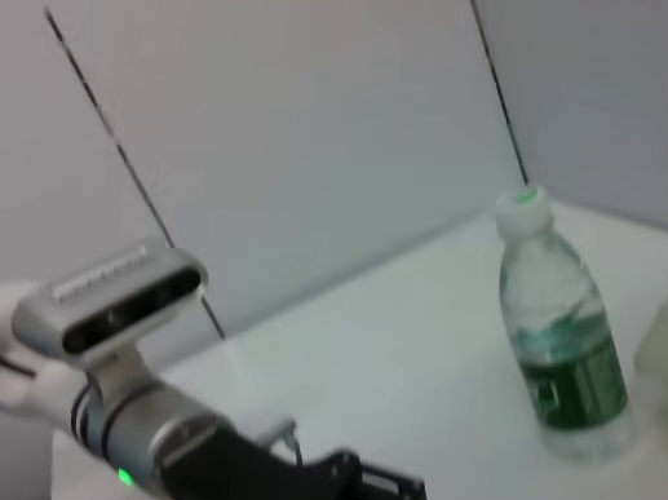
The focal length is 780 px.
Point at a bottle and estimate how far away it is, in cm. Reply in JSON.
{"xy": [556, 319], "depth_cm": 44.0}
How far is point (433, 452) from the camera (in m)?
0.56
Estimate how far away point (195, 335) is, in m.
0.86
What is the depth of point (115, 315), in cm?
39.3
